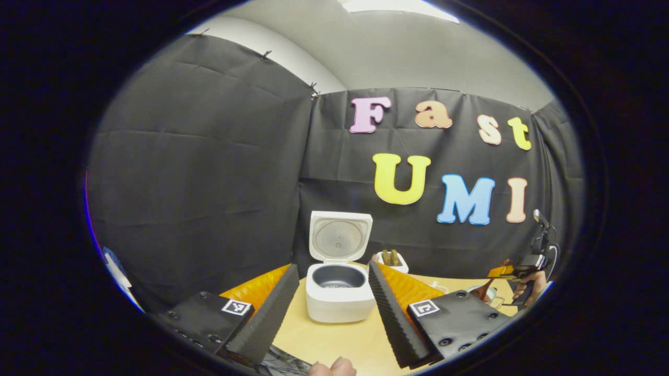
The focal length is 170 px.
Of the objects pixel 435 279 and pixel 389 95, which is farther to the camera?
pixel 389 95

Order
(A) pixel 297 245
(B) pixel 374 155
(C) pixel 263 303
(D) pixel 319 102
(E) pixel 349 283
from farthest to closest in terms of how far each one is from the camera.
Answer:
(D) pixel 319 102 → (A) pixel 297 245 → (B) pixel 374 155 → (E) pixel 349 283 → (C) pixel 263 303

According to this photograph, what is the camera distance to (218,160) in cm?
66.6

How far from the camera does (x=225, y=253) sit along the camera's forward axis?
0.683 meters

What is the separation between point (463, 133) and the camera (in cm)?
78.1

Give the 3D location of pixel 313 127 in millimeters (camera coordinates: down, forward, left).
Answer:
(-586, 1272, 178)

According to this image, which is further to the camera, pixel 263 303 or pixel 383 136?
pixel 383 136

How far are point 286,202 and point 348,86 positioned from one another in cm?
309.6

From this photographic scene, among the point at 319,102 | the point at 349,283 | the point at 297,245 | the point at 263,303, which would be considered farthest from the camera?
the point at 319,102

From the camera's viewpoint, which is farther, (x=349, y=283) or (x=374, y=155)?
(x=374, y=155)

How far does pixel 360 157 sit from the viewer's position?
3.520 feet

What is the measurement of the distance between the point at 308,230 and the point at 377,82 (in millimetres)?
3148

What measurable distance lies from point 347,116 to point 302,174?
2.023ft

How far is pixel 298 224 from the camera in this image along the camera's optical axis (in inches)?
46.46

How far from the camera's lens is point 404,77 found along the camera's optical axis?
2.149 meters

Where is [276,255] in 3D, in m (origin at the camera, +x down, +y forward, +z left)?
(0.507, 1.015, 0.403)

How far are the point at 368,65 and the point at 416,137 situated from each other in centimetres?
236.3

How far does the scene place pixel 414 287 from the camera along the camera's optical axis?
89 mm

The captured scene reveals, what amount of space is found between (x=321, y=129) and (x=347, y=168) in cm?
45.0

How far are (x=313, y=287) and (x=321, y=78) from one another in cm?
296.7

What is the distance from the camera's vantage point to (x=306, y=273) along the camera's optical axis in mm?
1115

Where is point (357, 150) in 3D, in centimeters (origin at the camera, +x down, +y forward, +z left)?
(-30.2, 109.1, -14.7)

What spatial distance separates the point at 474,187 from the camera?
0.737m
